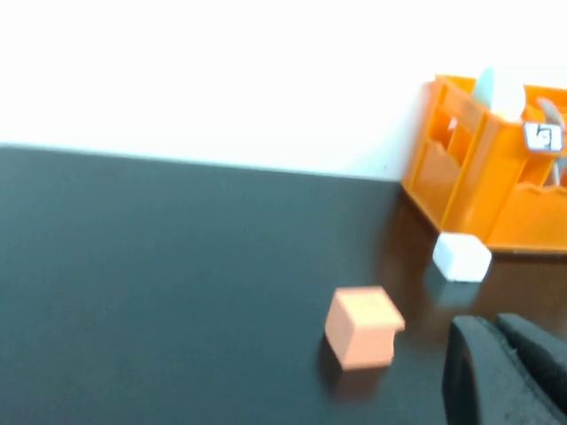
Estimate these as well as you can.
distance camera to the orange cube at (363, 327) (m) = 0.344
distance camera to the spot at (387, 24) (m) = 0.555
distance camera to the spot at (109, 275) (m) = 0.400
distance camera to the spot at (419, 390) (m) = 0.355
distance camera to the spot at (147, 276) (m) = 0.407
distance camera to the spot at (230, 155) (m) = 0.607
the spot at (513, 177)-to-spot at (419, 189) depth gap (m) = 0.106
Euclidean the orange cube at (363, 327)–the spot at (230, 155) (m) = 0.319
